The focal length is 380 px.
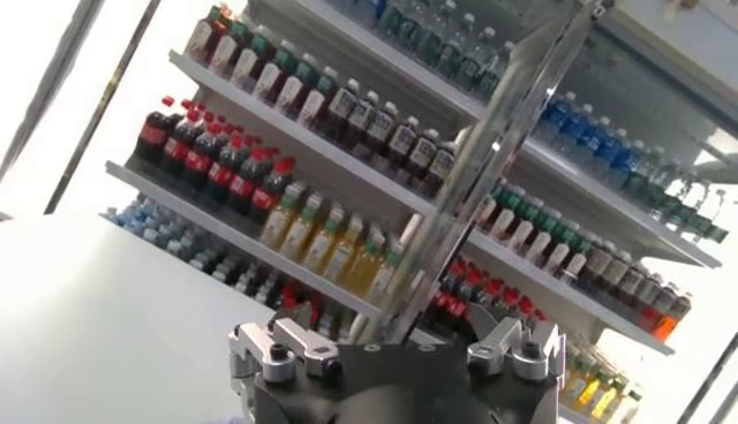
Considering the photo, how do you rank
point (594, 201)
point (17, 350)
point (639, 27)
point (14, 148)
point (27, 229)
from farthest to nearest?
point (14, 148) → point (594, 201) → point (639, 27) → point (27, 229) → point (17, 350)

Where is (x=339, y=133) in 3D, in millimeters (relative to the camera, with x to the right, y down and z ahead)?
(-89, -257, 1151)

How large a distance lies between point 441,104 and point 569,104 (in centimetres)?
40.9

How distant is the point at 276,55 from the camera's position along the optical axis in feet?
3.624

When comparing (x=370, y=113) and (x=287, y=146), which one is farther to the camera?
(x=287, y=146)

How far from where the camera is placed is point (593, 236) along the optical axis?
49.59 inches

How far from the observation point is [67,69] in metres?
1.601

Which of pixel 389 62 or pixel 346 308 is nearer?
pixel 389 62

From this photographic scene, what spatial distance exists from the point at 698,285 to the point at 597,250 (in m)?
0.776

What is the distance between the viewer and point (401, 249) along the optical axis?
117.2cm

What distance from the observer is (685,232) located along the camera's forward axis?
130.9cm

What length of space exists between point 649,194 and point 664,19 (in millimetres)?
540

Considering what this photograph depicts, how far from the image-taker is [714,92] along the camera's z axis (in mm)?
1202

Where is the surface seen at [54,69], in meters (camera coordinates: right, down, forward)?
(-1.325, -0.625, 1.588)

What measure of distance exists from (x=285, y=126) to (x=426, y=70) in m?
0.457

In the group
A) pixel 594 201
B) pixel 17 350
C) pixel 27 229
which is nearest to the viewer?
pixel 17 350

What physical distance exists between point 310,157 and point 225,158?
1.236 ft

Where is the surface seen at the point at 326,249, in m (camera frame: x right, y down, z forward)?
(-0.126, 0.093, 1.140)

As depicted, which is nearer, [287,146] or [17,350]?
[17,350]

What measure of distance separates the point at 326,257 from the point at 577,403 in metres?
0.974

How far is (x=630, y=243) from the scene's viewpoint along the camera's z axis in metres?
1.600

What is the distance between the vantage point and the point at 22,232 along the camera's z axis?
1.443 ft

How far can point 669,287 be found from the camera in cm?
129.6
